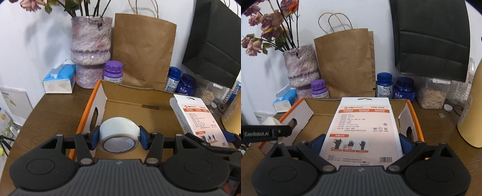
### Please determine whether the glove pack near <361, 129> is closer to the camera than the box near <415, 120>. Reply YES or NO.
YES

### camera distance: point <442, 71> less than point <371, 139>? Reply YES or NO.
NO

### Would you say point <300, 128> sits under 50 cm away from the camera? Reply YES or NO.
YES

